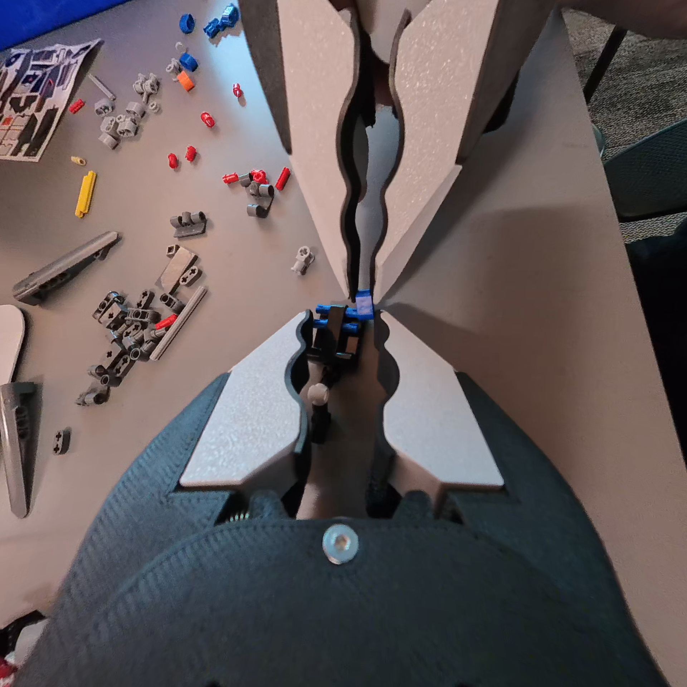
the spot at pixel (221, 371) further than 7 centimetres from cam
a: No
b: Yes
b
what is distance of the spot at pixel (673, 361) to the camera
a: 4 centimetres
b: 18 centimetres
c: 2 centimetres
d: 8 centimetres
b
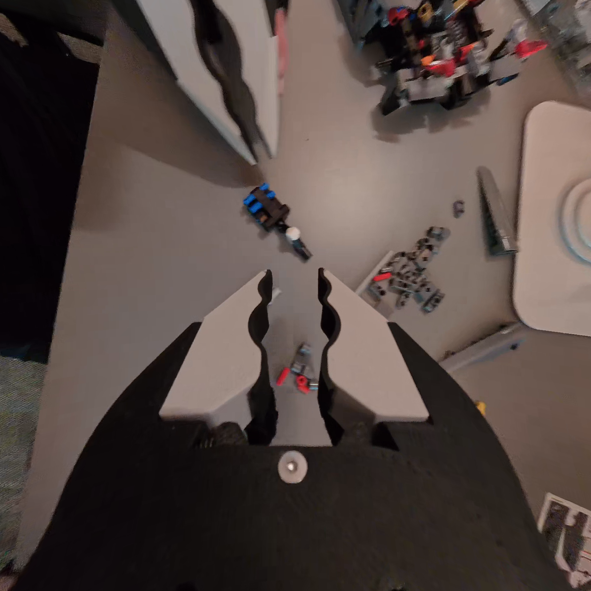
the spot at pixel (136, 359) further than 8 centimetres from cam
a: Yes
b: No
a
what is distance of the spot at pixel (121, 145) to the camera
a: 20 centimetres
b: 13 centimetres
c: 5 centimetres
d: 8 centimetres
a
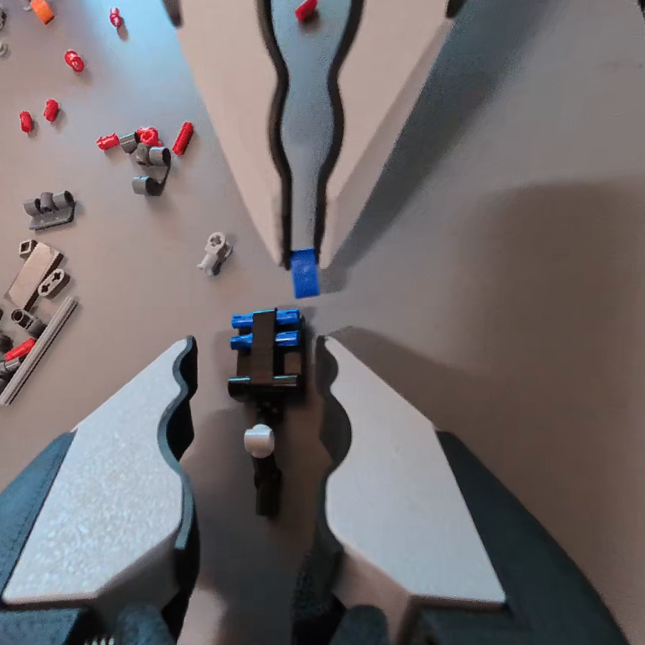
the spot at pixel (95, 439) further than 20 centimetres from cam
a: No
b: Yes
a
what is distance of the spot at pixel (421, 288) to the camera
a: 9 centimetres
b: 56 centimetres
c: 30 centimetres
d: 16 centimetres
d
